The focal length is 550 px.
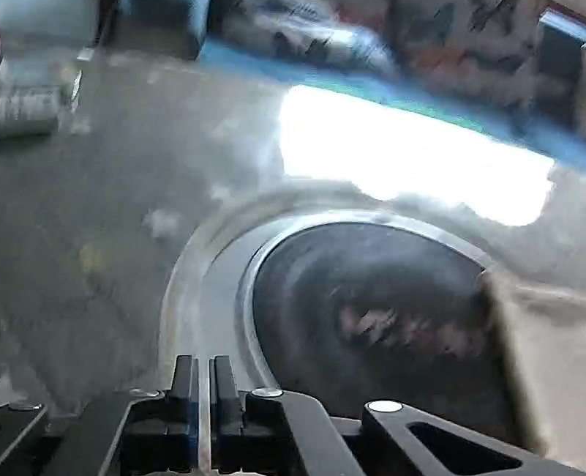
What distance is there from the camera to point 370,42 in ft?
5.630

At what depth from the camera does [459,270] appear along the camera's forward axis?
15.57 inches

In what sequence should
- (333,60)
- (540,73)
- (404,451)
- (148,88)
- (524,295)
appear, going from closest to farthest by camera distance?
(404,451), (524,295), (148,88), (333,60), (540,73)

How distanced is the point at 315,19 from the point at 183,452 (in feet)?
5.717

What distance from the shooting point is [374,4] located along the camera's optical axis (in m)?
1.771

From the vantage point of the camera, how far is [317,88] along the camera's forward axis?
56.83 inches

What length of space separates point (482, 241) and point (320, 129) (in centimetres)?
18.3

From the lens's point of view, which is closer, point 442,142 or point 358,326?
point 358,326

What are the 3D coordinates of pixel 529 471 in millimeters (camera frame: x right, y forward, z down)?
(36, 69, 33)

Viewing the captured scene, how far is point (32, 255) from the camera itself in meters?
0.282

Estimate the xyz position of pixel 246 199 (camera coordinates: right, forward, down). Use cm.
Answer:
(-3.3, 38.6, -2.7)

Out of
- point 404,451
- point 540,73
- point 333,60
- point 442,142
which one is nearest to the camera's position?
point 404,451

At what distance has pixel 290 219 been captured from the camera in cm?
38.2

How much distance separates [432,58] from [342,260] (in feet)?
5.509

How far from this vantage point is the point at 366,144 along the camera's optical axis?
20.15 inches

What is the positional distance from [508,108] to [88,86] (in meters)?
1.779

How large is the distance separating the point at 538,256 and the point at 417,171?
0.138 m

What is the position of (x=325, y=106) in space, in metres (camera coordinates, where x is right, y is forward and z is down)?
(0.036, 0.558, -0.137)

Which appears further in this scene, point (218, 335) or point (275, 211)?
point (275, 211)

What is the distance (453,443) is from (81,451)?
0.063 meters

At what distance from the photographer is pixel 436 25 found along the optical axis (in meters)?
1.810

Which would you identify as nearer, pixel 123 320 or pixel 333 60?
pixel 123 320

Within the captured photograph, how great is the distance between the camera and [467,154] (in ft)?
1.864
